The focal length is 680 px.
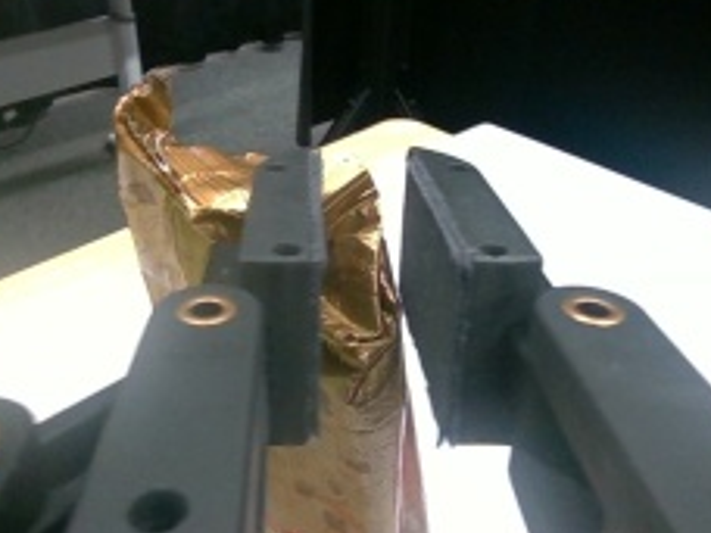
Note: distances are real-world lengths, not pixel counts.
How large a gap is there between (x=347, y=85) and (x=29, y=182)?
0.908 meters

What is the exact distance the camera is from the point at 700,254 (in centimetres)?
41.5

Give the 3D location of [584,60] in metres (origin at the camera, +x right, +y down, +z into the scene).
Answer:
(0.377, -0.341, 1.122)

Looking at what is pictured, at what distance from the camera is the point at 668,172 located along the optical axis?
42.85 inches

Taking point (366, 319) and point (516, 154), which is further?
point (516, 154)

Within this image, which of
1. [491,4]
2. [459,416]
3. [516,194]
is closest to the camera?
[459,416]

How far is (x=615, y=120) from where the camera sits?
1119 mm

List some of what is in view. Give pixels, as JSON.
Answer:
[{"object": "gold foil packet", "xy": [173, 185]}]

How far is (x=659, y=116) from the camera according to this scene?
106.5cm

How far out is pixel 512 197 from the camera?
0.456m

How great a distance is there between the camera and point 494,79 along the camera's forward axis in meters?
1.269

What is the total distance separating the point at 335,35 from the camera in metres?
1.317

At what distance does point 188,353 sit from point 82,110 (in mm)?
2234

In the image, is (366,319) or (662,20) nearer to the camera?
(366,319)

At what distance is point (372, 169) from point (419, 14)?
37.29 inches

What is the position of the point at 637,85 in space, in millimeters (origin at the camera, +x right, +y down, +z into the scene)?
(440, -285, 1070)

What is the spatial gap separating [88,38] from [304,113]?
2.036ft

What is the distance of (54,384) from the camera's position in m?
0.312
